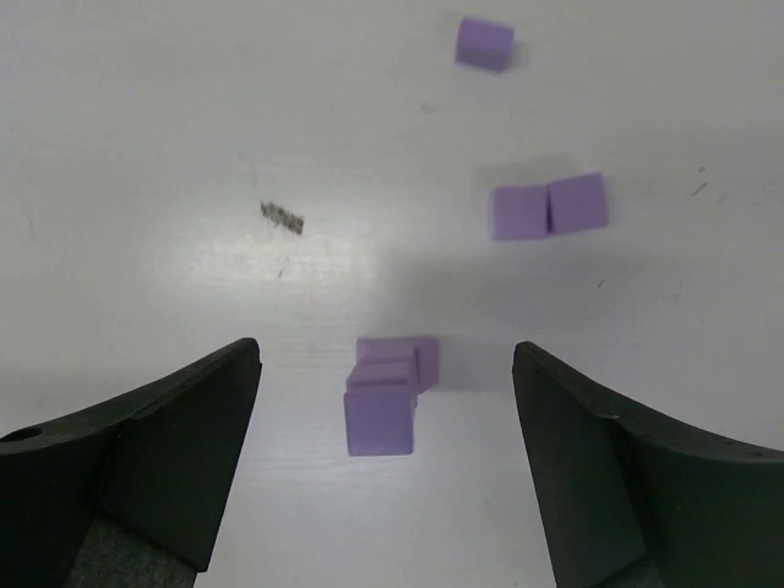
Prompt: Which direction, left or right, is a sideways-moving arm going if it passes over the small lilac cube located at column 380, row 410 before the block located at column 518, row 205?
Response: Right

Prompt: If this photo is mirrored horizontally, which side of the block located at column 518, row 205 will the small lilac cube located at column 380, row 410 be on, left or right?
Response: Right

